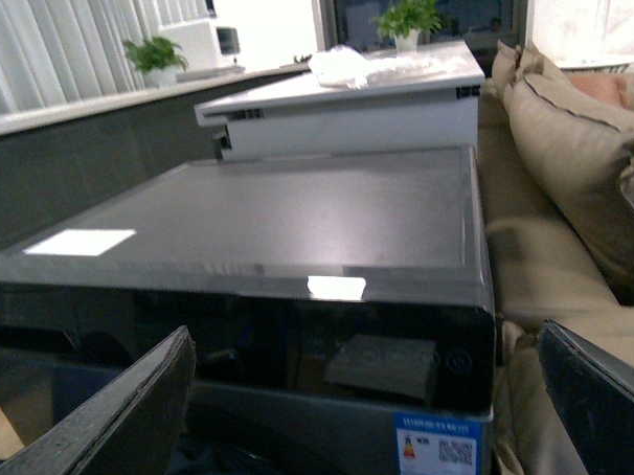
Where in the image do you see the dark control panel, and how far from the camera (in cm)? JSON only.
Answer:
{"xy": [385, 365], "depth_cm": 32.1}

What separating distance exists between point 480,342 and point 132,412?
272 millimetres

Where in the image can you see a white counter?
(353, 98)

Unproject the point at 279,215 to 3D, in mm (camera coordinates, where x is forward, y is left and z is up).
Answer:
(533, 47, 29)

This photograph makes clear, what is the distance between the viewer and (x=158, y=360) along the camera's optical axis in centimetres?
8.5

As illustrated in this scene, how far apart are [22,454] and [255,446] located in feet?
1.24

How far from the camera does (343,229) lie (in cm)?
45.8

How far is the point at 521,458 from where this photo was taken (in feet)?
1.23

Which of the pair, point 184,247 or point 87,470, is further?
point 184,247

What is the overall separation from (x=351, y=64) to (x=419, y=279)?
0.70 m

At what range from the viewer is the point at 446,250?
1.223ft

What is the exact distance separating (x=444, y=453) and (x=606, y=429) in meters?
0.29

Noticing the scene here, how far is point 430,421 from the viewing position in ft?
1.07

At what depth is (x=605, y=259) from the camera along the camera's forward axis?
1.993ft

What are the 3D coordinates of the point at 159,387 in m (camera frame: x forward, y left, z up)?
(0.082, 0.031, -0.030)

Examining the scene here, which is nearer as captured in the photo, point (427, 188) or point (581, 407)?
point (581, 407)

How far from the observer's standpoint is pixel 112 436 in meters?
0.07

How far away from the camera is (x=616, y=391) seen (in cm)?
7.5

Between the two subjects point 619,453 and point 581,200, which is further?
point 581,200
